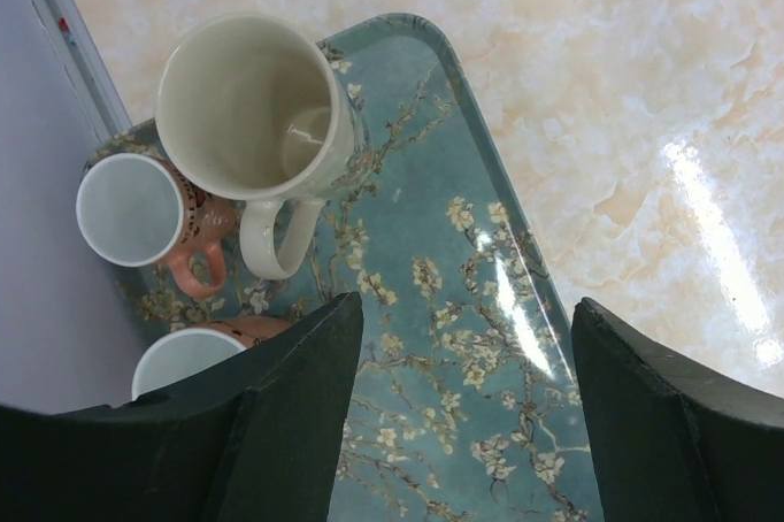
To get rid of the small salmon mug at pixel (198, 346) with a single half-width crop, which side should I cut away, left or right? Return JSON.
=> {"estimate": "left"}
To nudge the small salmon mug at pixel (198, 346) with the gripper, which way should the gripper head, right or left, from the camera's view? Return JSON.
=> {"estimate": "left"}
